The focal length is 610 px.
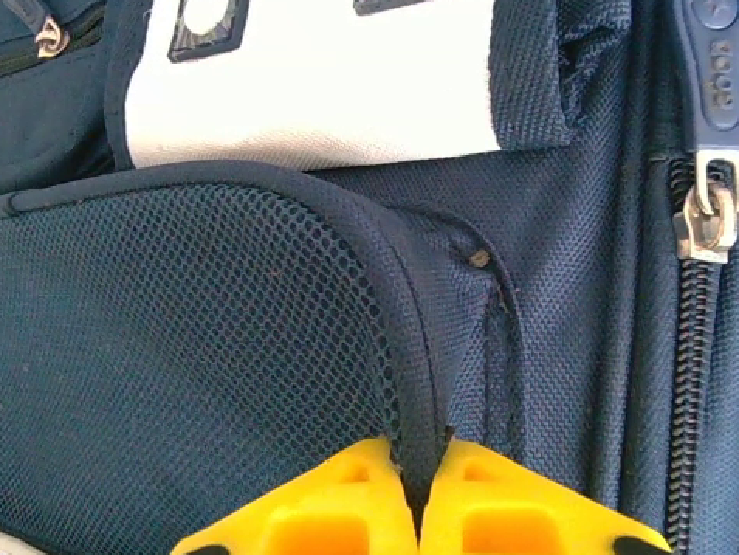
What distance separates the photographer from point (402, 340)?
0.082 m

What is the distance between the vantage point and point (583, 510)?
0.069 meters

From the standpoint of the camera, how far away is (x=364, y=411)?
0.098 metres

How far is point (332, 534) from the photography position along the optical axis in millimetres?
74

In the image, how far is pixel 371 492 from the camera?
76mm

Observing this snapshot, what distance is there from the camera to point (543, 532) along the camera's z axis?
0.232ft

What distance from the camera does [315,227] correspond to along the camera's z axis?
3.49 inches

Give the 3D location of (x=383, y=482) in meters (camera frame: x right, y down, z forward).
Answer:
(0.002, 0.026, 0.079)

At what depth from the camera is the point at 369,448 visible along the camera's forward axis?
0.089 metres

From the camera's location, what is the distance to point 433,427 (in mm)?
82
